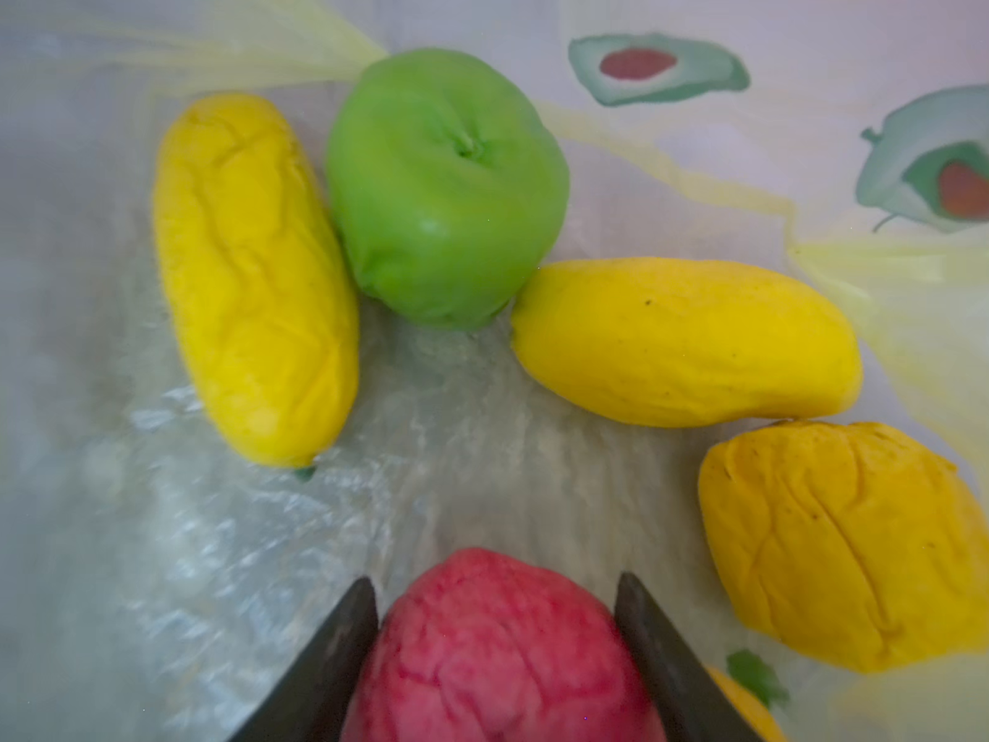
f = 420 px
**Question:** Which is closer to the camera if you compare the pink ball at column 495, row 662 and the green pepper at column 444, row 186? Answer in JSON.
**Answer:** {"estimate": "pink ball"}

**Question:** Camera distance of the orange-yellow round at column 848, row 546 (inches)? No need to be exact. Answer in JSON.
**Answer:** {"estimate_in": 4}

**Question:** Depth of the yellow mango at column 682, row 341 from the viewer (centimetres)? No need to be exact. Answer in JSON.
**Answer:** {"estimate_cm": 13}

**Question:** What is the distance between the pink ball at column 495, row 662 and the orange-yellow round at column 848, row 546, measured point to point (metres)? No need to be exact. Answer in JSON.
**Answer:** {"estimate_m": 0.10}

